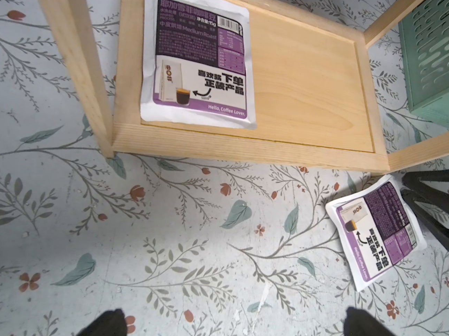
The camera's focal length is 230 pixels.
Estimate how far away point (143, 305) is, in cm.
17.6
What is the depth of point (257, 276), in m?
0.213
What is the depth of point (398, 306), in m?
0.266
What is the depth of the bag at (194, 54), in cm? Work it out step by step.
Real size: about 9.5 cm
Edges: (143, 52), (250, 57)
Apparent size = sqrt((250 - 143)^2 + (57 - 52)^2) = 107 px
Depth = focal length * real size / apparent size = 230 * 9.5 / 107 = 20.4 cm
